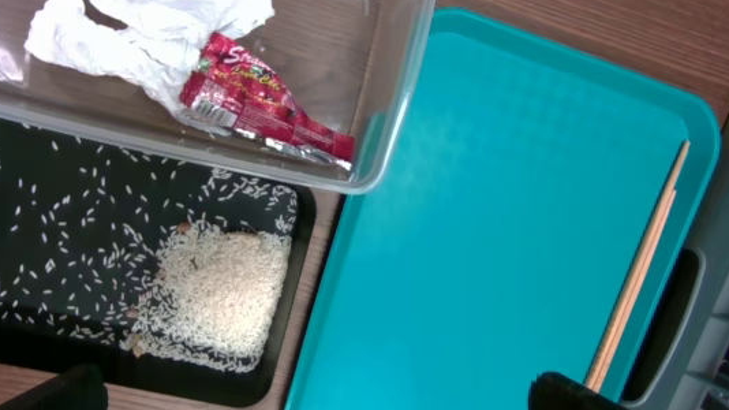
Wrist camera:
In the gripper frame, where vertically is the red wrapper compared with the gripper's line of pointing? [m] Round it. 0.02 meters up
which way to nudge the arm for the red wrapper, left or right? Left
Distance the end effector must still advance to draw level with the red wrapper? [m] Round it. Roughly 0.26 meters
